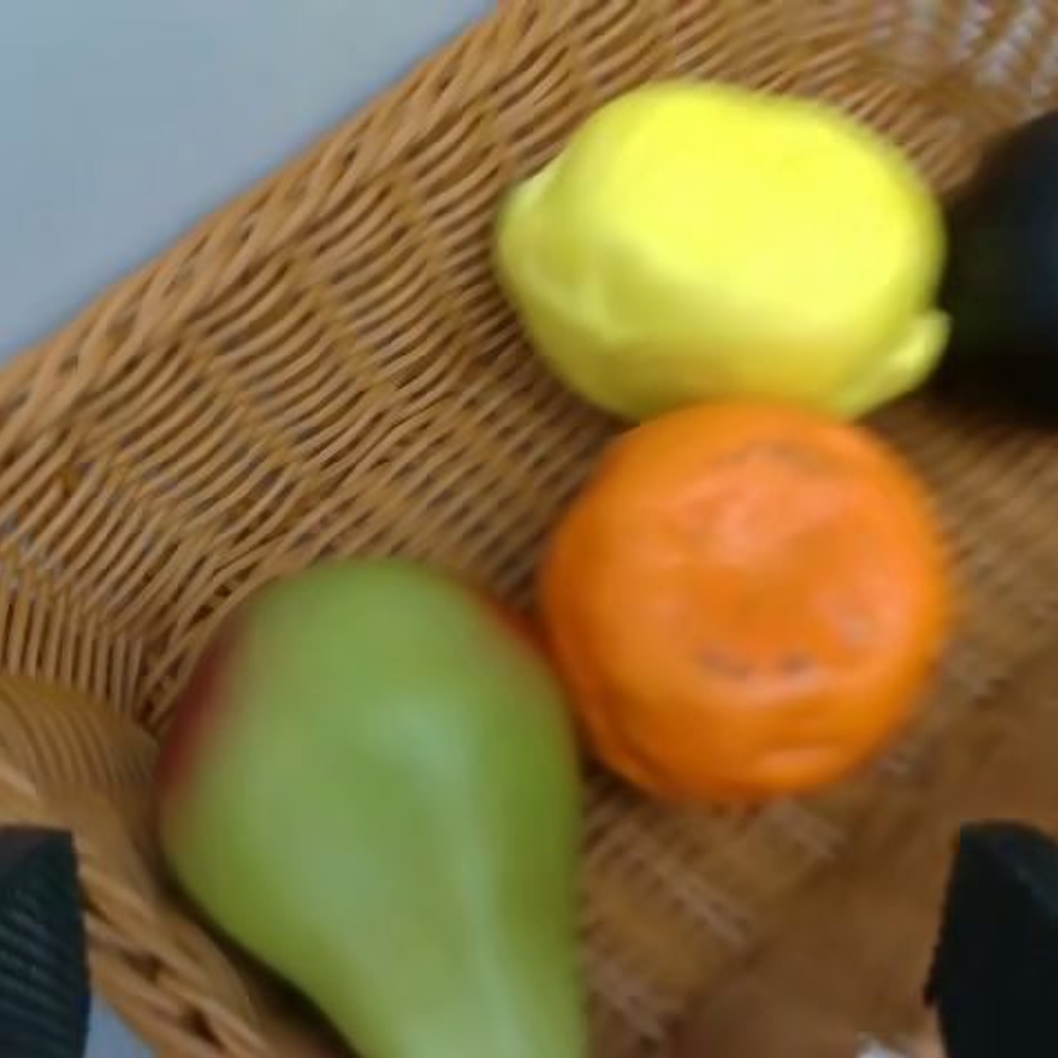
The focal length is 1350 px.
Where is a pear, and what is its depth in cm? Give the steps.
Location: (370, 794)
Edge pixels: (158, 821), (578, 811)
Apparent span = sqrt((578 - 158)**2 + (821 - 811)**2) = 420 px
Physical span ~ 6.7 cm
Distance from the camera = focal length * physical span / apparent span = 1350 * 6.7 / 420 = 21.5 cm
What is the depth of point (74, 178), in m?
0.220
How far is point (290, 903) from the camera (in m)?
0.197
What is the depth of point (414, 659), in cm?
21.2
